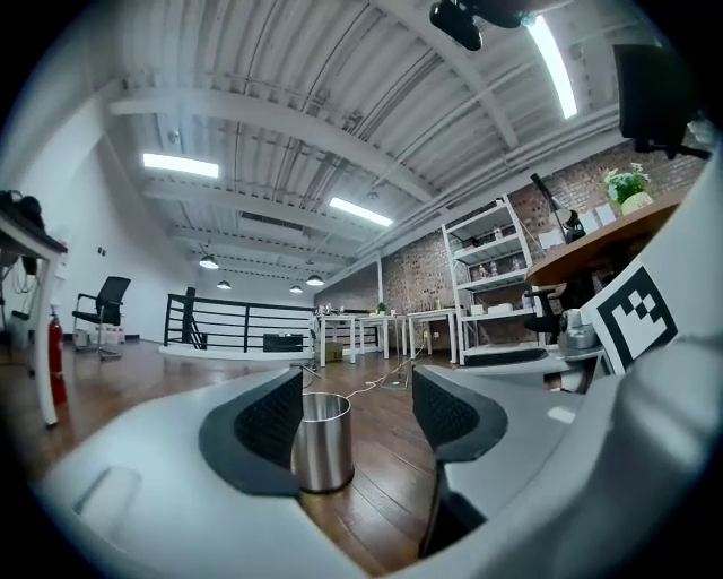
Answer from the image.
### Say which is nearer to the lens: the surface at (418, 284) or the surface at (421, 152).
surface at (421, 152)

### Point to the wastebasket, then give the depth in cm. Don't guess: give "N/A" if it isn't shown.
(321, 441), 37 cm

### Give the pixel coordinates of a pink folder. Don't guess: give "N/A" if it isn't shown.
N/A

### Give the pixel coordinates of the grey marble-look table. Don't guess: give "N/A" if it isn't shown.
N/A

